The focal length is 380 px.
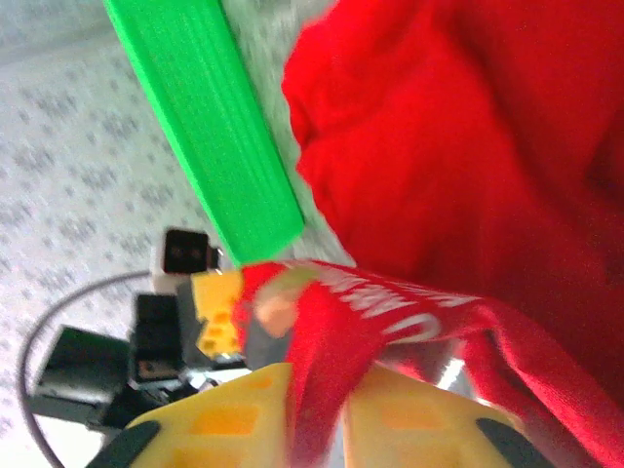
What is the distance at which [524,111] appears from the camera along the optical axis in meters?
0.13

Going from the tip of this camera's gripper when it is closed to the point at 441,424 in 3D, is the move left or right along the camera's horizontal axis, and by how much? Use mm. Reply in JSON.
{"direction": "right", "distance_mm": 20}

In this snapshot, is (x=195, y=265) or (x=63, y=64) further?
(x=63, y=64)

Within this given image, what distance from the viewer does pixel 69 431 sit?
1.957 ft

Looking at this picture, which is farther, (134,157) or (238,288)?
(134,157)

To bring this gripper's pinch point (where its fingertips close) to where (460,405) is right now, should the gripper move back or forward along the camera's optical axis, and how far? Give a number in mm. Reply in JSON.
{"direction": "back", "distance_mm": 26}

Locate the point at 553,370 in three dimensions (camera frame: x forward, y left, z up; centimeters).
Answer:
(13.4, -8.6, -4.8)

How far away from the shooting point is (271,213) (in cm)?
43.8

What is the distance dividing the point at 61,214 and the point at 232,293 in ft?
1.52

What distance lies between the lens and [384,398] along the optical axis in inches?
2.82

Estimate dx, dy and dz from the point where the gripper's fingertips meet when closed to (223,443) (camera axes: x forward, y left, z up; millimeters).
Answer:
(-35, 15, 3)

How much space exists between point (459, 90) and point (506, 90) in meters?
0.02

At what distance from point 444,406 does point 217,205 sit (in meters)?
0.35

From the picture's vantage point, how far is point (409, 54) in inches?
6.55

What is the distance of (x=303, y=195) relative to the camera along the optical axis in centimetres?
42.7

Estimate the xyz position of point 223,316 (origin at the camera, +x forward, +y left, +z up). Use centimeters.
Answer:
(25.7, 6.0, -5.5)

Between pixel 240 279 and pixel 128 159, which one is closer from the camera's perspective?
pixel 240 279

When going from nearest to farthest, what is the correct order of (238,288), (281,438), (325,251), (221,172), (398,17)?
(281,438)
(398,17)
(238,288)
(221,172)
(325,251)

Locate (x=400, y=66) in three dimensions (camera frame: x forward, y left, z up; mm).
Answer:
(175, -40, 78)

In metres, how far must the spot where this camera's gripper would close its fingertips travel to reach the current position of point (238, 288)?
0.17

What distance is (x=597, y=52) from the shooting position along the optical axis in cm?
10.3

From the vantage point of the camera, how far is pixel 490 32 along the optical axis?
5.07 inches

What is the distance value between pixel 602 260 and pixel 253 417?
0.423ft

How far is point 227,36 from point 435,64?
11.47 inches

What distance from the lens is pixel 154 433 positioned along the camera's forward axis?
0.199 feet

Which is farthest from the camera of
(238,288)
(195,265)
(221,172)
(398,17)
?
(221,172)

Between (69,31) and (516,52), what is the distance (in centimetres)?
60.1
